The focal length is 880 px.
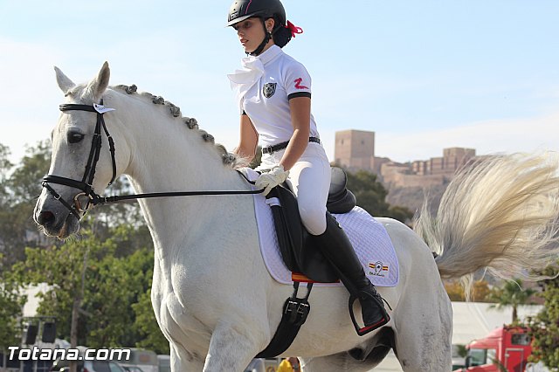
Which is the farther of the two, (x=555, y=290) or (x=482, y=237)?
(x=555, y=290)

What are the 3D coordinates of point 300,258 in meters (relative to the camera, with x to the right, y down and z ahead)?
(0.13, 0.47, 5.68)

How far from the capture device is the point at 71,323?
32.5 m

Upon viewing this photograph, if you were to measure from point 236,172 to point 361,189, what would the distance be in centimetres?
6530

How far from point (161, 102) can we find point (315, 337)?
188 centimetres

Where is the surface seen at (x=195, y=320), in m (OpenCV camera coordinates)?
(-0.51, 0.81, 5.29)

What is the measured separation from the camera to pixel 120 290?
31.7 metres

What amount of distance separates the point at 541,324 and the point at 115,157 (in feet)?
80.1

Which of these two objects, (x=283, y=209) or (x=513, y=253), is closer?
(x=283, y=209)

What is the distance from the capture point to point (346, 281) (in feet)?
19.4

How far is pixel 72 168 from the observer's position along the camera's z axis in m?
5.11

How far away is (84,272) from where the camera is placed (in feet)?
95.5

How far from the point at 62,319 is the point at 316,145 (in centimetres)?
2590

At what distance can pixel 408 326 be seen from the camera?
6520mm

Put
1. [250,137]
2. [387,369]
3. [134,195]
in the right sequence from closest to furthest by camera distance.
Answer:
[134,195]
[250,137]
[387,369]

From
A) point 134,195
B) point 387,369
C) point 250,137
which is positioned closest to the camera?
point 134,195

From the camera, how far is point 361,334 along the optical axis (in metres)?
6.04

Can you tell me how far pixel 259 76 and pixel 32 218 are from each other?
1858 millimetres

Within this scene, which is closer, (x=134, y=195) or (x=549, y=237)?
(x=134, y=195)

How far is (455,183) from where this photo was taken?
772 centimetres

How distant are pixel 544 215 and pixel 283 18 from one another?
2.92 m

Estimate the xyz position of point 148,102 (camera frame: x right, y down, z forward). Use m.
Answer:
(-0.84, -0.54, 5.62)

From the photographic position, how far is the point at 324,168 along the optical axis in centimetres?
592
